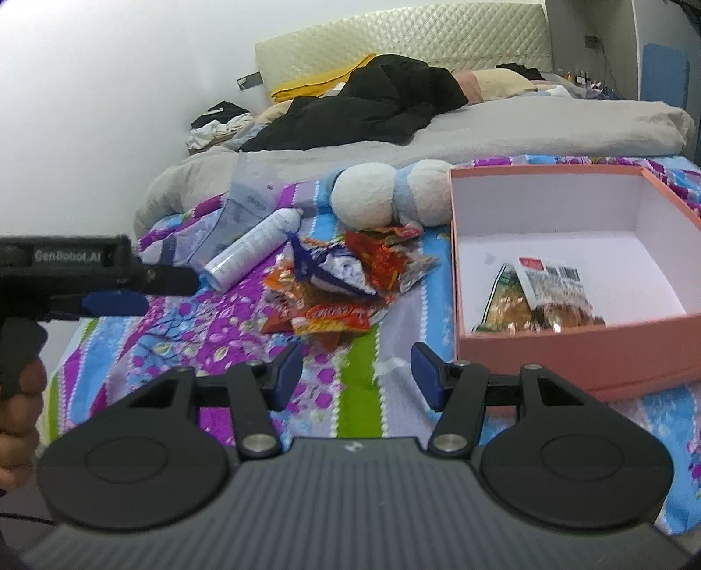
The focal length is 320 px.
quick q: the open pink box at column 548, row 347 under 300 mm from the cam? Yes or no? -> yes
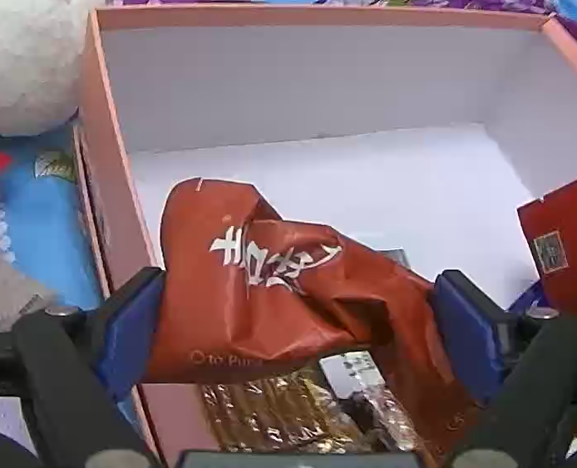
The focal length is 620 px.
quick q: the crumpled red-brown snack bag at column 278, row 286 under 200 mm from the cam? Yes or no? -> yes
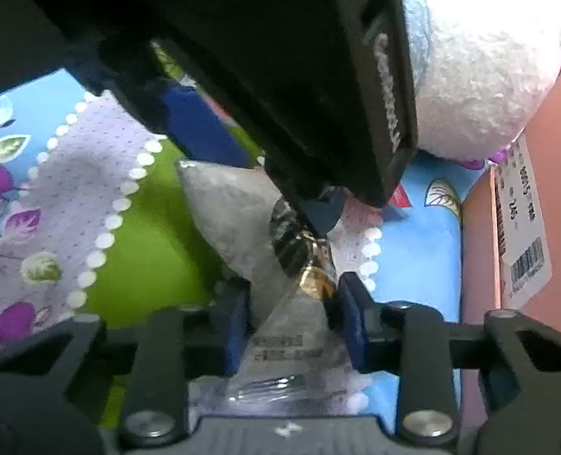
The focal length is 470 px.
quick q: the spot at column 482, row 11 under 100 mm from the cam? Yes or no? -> no
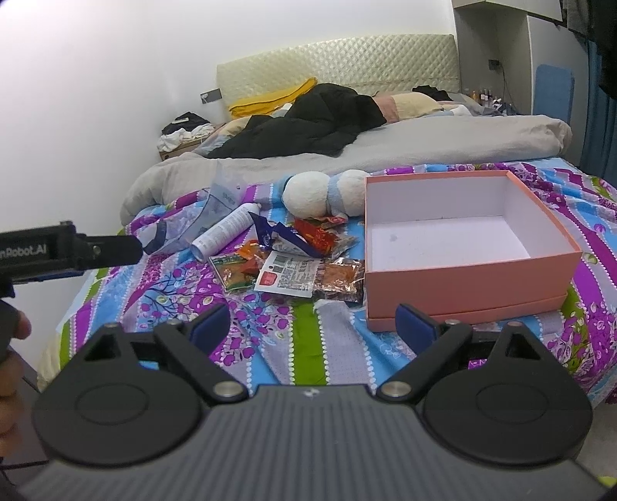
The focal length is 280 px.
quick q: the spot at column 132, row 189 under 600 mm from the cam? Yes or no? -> no
